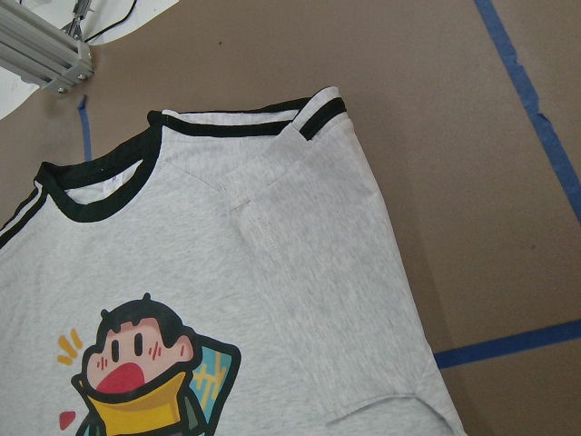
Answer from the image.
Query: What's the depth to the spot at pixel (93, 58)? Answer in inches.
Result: 18.8 inches
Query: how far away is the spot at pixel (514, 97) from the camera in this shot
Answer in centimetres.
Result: 28.6 centimetres
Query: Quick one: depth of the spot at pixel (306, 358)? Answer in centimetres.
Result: 30.5 centimetres
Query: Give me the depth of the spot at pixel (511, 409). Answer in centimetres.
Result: 24.9 centimetres
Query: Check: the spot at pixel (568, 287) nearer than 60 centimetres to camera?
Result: yes
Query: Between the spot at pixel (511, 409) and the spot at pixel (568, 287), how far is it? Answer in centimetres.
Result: 8.0 centimetres
